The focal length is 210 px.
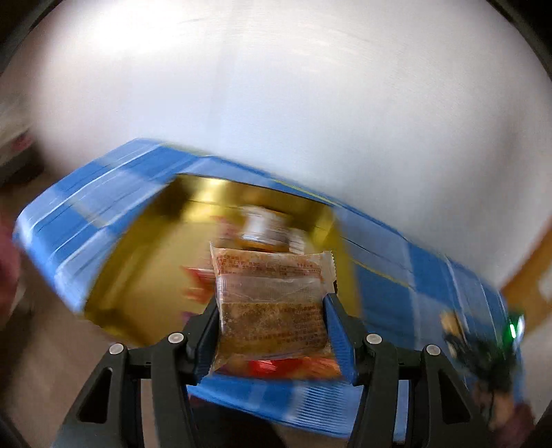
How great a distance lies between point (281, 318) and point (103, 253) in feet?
0.883

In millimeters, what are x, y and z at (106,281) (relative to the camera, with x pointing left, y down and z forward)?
(172, 42, 164)

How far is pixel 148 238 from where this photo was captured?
251 mm

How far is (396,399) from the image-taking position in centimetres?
4.1

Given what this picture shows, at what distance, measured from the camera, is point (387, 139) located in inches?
14.79

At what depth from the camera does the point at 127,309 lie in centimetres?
18.3

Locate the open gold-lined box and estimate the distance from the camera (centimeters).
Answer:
(138, 262), 22.8 centimeters

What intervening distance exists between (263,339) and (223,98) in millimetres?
519

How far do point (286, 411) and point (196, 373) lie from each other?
0.153 meters

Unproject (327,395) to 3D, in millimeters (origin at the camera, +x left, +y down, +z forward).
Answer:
(-56, 161, 171)

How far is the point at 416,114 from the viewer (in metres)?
0.317

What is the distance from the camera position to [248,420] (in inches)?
5.72

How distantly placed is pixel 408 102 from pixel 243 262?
0.469 m

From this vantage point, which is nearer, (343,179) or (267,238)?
(267,238)

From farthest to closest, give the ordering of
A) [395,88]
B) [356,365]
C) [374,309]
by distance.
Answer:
1. [395,88]
2. [374,309]
3. [356,365]

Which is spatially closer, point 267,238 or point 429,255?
point 267,238

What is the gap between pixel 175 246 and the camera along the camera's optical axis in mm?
267

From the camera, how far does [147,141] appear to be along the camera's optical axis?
1.685 feet

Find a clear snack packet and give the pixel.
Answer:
[273,303]
